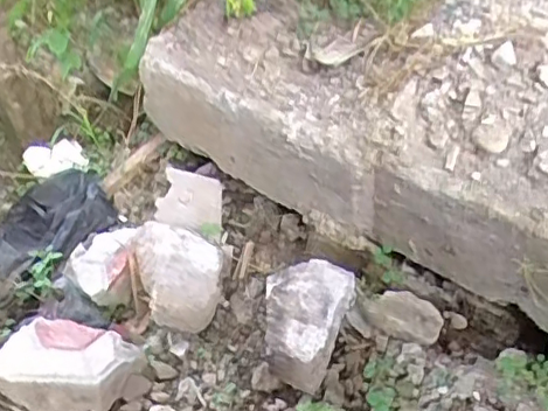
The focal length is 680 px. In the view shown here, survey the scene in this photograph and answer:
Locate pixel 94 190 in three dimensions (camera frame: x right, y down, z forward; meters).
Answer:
(-0.282, -0.023, 1.057)

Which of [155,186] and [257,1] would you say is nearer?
[257,1]

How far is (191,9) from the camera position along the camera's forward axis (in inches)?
37.48

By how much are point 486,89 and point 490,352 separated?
1.038 ft

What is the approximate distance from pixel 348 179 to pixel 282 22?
22.7cm

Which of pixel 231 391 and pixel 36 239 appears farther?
pixel 36 239

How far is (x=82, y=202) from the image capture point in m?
1.058

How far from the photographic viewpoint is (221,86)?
34.30 inches

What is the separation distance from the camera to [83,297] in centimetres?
93.0

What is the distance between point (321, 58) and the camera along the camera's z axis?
820mm

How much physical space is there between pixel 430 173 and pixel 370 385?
9.82 inches

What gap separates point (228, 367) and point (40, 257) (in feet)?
1.019

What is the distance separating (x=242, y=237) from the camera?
100.1cm

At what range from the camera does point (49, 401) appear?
78.1 centimetres

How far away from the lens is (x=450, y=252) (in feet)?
2.606

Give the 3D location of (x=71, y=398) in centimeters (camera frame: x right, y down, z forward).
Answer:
(-23.3, 22.3, 77.7)

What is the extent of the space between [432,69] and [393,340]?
32.7 centimetres

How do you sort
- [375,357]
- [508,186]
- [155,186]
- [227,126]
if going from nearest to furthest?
[508,186] → [375,357] → [227,126] → [155,186]

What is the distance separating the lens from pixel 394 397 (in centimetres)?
76.0

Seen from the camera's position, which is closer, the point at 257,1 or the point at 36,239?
the point at 257,1

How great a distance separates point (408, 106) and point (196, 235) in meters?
0.352

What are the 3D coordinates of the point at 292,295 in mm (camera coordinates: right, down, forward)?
(23, 109, 819)

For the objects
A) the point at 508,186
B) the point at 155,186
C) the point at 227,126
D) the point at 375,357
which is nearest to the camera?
the point at 508,186
